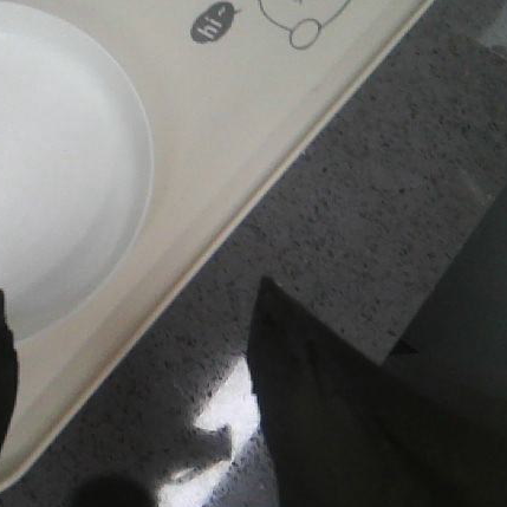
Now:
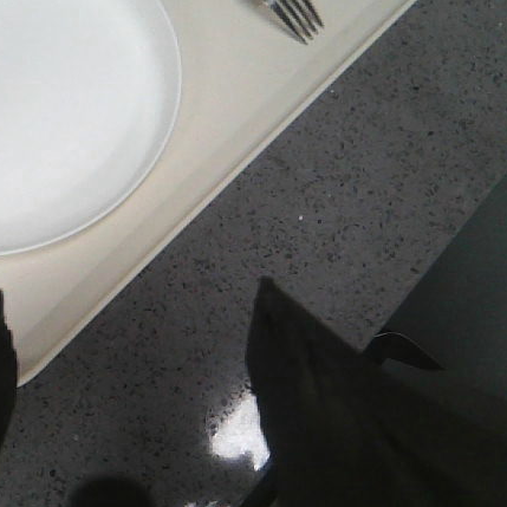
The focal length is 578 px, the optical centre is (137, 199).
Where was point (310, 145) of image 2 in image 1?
[285, 211]
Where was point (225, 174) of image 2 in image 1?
[202, 246]
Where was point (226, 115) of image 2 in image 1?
[200, 183]
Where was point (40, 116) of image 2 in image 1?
[11, 195]
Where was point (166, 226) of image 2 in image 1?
[146, 306]
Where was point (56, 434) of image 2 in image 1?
out of view
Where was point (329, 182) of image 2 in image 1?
[306, 248]
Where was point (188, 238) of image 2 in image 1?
[169, 315]
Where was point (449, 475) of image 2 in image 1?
on the gripper
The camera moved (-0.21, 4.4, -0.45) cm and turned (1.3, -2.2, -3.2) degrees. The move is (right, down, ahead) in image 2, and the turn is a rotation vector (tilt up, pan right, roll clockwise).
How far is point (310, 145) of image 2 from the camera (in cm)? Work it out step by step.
Same point in image 1: (285, 211)
Lens distortion: small
Corrected for the turn = (285, 211) rotated by (-1.3, 2.2, 3.2) degrees = (308, 233)
Disparity in y = 233 - 145 = 88 px
Pixels from centre = 233 - 199 = 34 px
Depth = (focal length * move down - pixels from centre * move ahead) / disparity = (578 * 4.4 - 34 * (-0.45)) / 88 = (2543.2 - (-15.3)) / 88 = 2558.5 / 88 = 29.1 cm
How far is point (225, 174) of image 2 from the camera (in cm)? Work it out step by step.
Same point in image 1: (202, 246)
Lens distortion: small
Corrected for the turn = (202, 246) rotated by (-1.3, 2.2, 3.2) degrees = (222, 264)
Disparity in y = 264 - 174 = 90 px
Pixels from centre = 264 - 199 = 65 px
Depth = (focal length * move down - pixels from centre * move ahead) / disparity = (578 * 4.4 - 65 * (-0.45)) / 90 = (2543.2 - (-29.25)) / 90 = 2572.45 / 90 = 28.6 cm
